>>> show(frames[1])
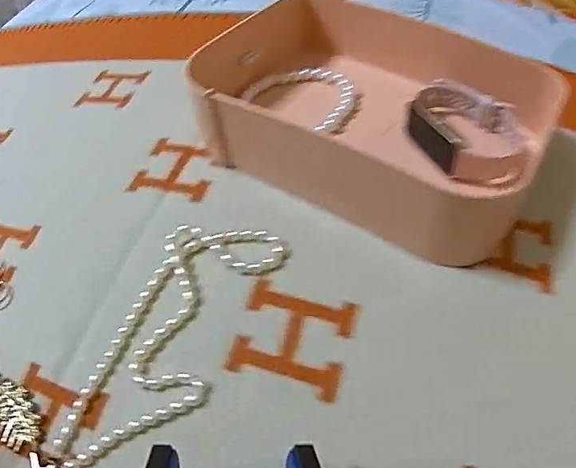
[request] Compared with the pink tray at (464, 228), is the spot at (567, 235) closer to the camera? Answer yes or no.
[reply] No.
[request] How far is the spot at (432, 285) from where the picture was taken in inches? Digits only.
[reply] 8.1
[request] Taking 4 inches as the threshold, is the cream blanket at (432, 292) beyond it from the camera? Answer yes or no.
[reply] Yes.
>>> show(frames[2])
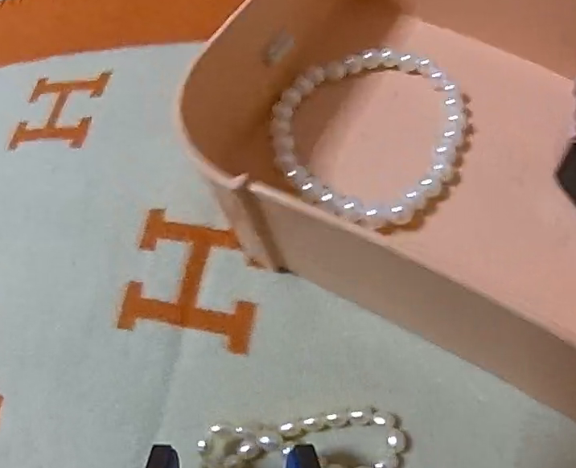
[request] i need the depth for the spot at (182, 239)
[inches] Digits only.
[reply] 6.3
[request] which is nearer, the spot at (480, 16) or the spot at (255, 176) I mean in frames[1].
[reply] spot at (255, 176)
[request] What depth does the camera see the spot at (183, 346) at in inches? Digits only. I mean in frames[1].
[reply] 7.7
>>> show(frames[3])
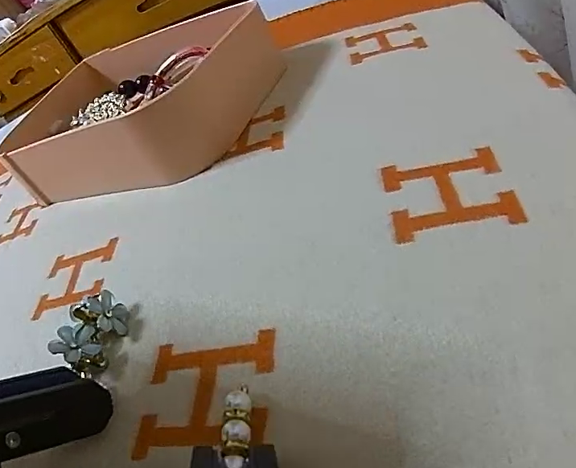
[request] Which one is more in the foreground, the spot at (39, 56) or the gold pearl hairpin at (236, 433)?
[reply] gold pearl hairpin at (236, 433)
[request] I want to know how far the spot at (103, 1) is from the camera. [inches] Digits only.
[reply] 39.0
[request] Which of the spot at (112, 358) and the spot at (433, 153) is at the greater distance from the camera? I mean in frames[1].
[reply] spot at (433, 153)
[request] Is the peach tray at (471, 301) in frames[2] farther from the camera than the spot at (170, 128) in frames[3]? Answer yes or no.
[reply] No.
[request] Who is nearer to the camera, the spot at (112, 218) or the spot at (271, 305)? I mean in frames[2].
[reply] spot at (271, 305)
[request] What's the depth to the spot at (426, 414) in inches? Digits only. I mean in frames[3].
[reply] 4.6
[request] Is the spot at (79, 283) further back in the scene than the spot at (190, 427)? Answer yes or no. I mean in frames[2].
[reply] Yes.
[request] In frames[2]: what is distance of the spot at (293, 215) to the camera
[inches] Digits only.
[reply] 4.3
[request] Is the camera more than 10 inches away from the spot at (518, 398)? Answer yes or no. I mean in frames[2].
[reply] No.
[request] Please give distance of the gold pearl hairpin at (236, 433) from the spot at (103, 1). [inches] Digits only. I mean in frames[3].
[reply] 44.4
